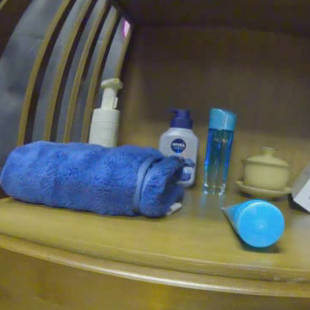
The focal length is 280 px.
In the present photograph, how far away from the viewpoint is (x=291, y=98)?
0.45 m

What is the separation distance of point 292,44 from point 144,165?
42.6 cm

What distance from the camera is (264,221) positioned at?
0.492 ft

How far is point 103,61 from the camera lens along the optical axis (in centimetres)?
44.4

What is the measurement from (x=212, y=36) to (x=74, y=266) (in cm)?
50.6

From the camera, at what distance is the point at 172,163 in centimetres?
26.7

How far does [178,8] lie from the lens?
0.44 m

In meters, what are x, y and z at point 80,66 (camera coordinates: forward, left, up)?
(0.382, 0.117, 0.152)

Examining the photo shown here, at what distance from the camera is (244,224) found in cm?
15.3

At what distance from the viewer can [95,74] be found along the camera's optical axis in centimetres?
42.8

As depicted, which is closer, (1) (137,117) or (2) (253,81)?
(2) (253,81)

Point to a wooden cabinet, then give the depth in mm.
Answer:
(47, 302), 152 mm

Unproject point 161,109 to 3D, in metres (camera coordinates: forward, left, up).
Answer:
(0.506, -0.009, 0.096)

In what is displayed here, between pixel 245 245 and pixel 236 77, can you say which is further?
pixel 236 77

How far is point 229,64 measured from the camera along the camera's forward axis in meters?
0.48

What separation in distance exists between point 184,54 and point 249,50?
120mm

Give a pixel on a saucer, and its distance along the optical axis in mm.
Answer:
(265,192), 349 mm

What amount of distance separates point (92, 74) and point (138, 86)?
0.12 m

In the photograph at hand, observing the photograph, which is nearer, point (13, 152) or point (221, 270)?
point (221, 270)
